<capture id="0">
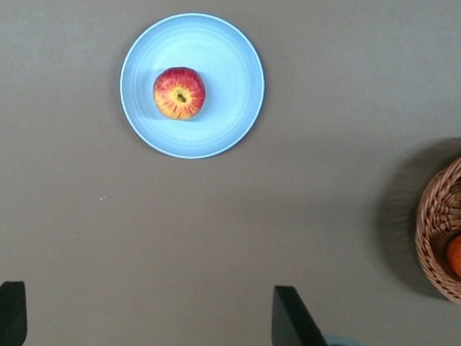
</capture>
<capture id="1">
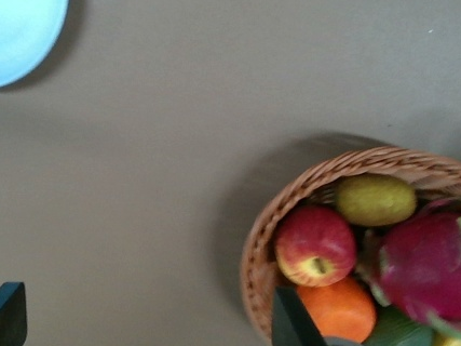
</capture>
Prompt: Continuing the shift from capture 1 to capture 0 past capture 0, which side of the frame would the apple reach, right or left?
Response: left

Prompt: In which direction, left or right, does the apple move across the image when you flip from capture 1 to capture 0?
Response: left

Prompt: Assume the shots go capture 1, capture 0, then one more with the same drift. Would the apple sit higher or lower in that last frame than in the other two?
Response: higher

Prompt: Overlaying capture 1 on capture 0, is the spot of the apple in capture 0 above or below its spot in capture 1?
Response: above

